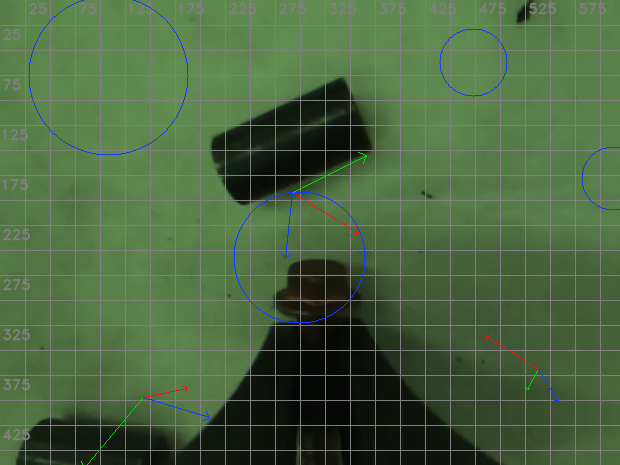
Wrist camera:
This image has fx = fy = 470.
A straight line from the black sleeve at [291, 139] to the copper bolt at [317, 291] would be 3 centimeters long.
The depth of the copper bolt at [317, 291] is 11 centimeters.
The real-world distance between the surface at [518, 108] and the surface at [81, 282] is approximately 12 centimeters.
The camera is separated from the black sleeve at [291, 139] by 11 centimeters.
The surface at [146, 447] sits 12 centimeters from the camera.
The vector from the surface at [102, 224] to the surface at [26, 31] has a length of 5 centimeters.
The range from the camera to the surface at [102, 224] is 13 centimeters.
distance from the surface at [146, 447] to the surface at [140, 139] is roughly 8 centimeters
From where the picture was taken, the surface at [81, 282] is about 13 centimeters away.
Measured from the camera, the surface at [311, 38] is 11 centimeters away.
